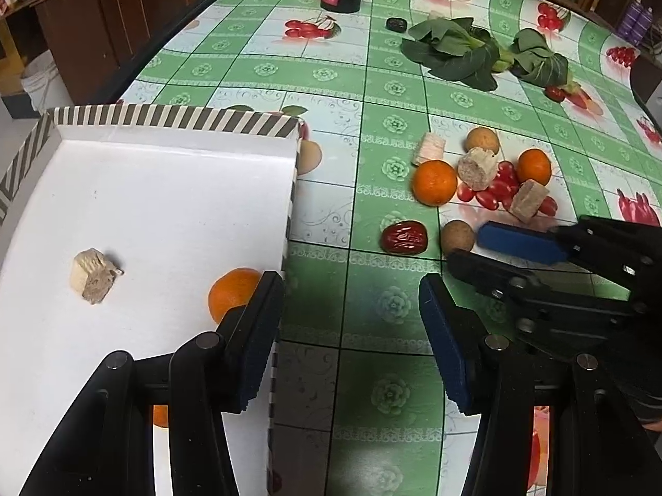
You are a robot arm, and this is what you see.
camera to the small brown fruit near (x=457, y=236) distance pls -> 18.3 centimetres.
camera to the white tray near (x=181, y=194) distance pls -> 19.1 centimetres.
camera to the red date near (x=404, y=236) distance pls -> 18.2 centimetres.
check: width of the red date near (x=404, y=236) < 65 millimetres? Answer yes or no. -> Yes.
